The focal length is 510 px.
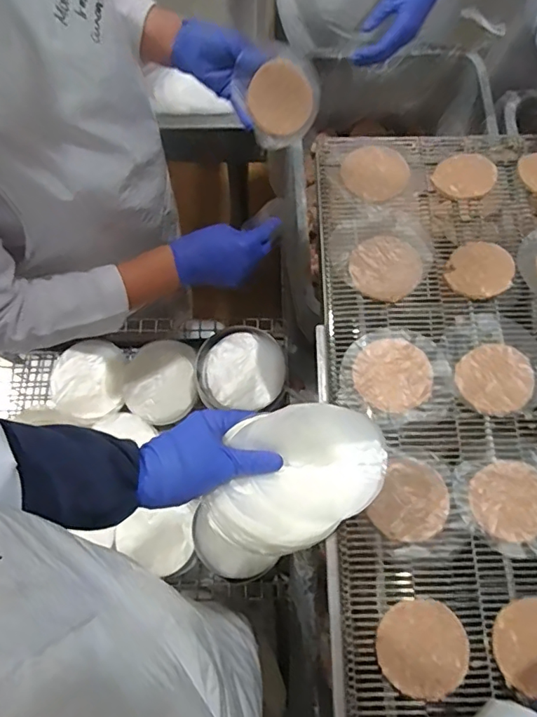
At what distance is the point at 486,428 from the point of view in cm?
55.5

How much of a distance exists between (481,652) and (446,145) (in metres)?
0.604

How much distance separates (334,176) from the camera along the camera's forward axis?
0.665 meters

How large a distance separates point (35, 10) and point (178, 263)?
0.949ft

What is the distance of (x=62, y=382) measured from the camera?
866mm

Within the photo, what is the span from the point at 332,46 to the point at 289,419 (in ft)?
2.759

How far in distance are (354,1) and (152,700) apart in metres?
1.057

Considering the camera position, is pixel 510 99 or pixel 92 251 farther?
pixel 510 99

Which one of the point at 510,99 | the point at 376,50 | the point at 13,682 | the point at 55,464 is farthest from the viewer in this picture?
the point at 510,99

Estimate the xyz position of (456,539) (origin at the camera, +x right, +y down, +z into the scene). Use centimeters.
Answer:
(19.2, 18.5, 51.8)

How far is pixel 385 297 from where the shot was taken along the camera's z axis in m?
0.607

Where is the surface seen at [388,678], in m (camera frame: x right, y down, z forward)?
(0.112, 0.299, 0.473)

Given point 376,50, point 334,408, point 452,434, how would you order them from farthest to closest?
1. point 376,50
2. point 452,434
3. point 334,408

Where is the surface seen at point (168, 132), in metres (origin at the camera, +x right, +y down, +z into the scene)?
(-0.180, -0.406, 0.914)

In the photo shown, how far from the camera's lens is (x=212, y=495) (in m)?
0.463

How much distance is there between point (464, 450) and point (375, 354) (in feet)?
0.463

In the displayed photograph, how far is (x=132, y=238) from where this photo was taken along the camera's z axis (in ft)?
2.308

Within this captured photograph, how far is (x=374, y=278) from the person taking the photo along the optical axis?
614 millimetres

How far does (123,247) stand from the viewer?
2.313ft

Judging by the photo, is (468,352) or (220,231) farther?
(220,231)

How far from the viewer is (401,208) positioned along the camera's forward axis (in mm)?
638

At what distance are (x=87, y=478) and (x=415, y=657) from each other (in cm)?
35.1

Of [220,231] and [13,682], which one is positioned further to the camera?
[220,231]
